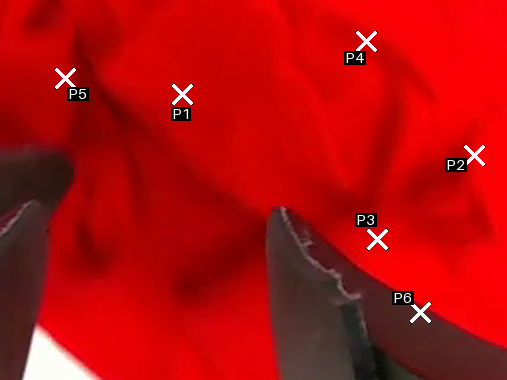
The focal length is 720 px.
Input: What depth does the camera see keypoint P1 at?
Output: 24 cm.
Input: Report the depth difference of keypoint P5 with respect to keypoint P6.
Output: 15 cm.
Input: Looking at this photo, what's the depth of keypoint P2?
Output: 26 cm.
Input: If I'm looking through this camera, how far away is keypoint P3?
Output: 27 cm.
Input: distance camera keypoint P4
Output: 25 cm.
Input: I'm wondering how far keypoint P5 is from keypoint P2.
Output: 15 cm.
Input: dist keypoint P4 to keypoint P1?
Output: 7 cm.
